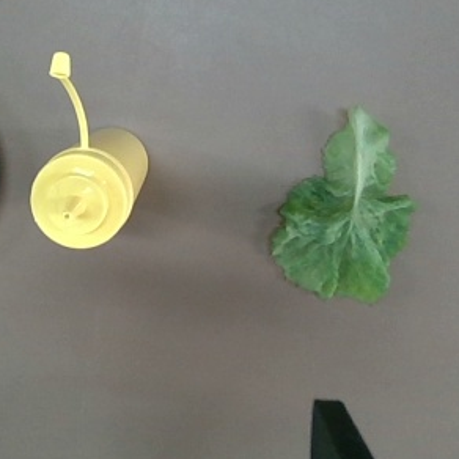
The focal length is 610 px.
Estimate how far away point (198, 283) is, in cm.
55.9
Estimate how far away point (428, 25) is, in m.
0.507
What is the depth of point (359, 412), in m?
0.578
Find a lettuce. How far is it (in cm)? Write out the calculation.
Pixel: (346, 216)
Edge pixels: (312, 291), (389, 136)
Size in the image = √((389 − 312)² + (291 − 136)²) = 173 px
Real size ≈ 15.3 cm
Depth = focal length × real size ÷ size in the image = 610 × 15.3 ÷ 173 = 53.9 cm
